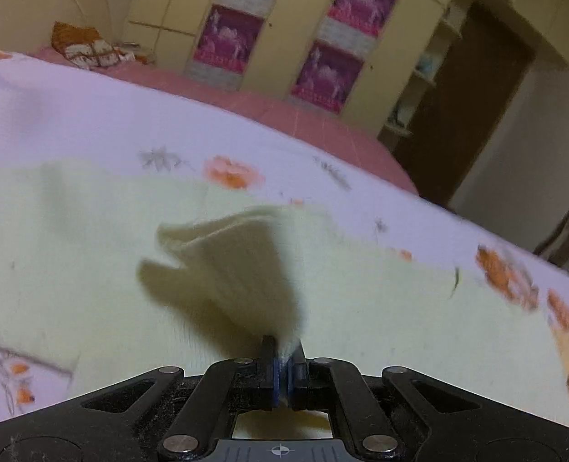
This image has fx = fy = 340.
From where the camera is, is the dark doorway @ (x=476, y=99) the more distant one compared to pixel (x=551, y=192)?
Yes
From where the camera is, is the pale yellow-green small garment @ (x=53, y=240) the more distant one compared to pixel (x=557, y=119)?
No
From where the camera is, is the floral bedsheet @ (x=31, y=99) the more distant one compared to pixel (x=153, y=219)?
Yes
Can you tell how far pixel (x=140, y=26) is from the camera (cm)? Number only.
203.9
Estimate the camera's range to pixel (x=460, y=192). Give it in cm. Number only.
331.3
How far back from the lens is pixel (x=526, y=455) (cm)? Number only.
4.3
